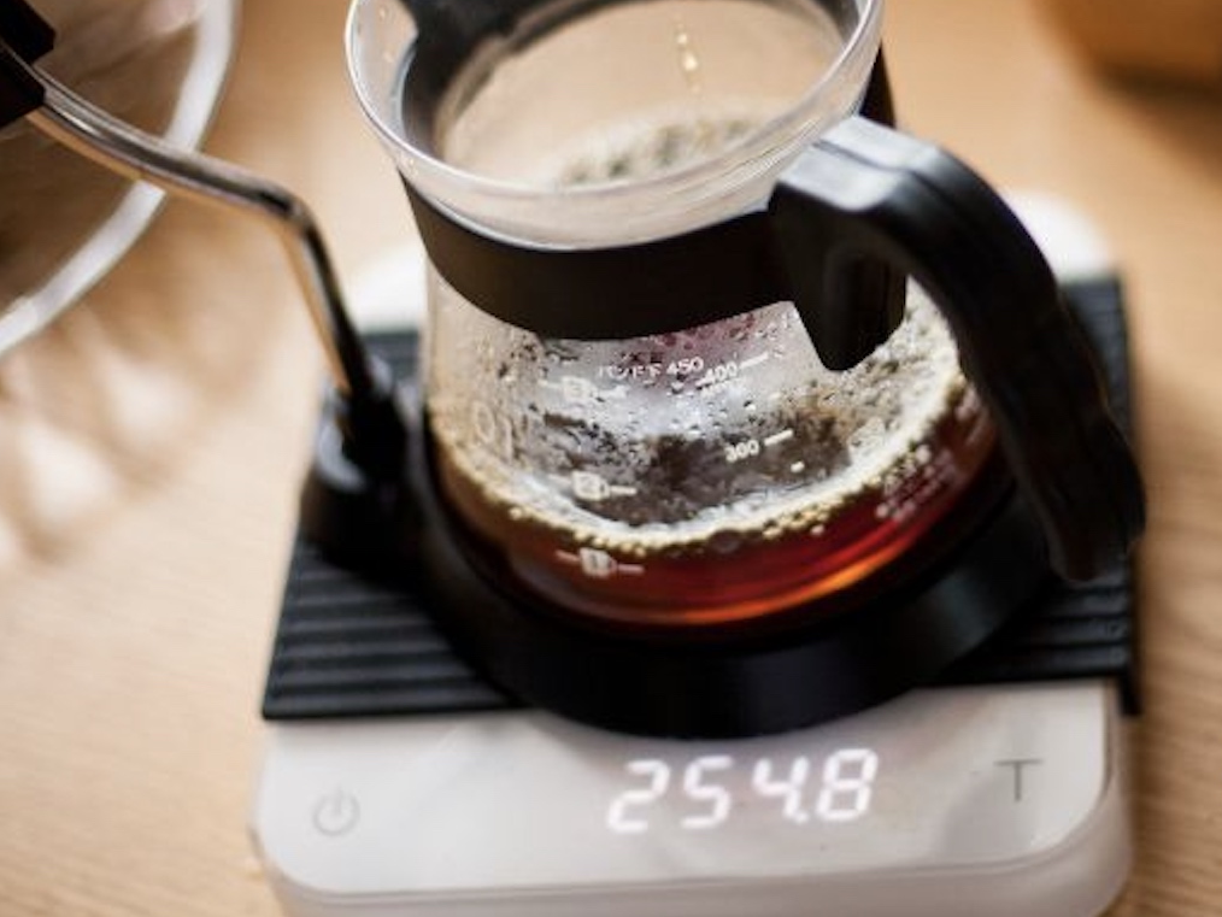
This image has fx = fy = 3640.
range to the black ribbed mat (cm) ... 69.6
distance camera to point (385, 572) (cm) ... 71.1
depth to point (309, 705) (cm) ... 69.1
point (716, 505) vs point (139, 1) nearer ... point (716, 505)
